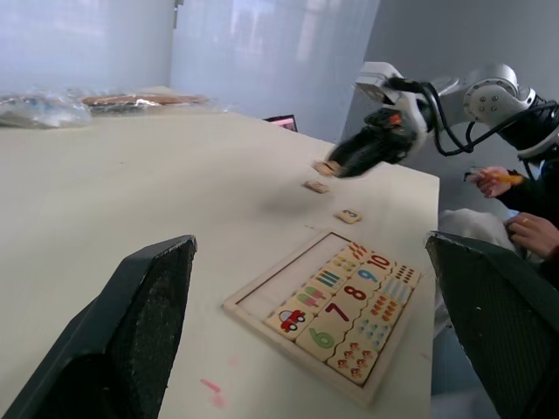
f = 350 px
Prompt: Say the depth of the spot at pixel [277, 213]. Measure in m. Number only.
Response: 0.451

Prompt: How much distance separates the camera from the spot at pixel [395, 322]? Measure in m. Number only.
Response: 0.300

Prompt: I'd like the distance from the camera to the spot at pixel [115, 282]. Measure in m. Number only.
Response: 0.068

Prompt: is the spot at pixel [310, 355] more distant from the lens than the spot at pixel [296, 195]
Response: No.

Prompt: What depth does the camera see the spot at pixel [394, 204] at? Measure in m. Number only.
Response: 0.561

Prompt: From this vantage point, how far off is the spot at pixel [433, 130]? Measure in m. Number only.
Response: 0.411

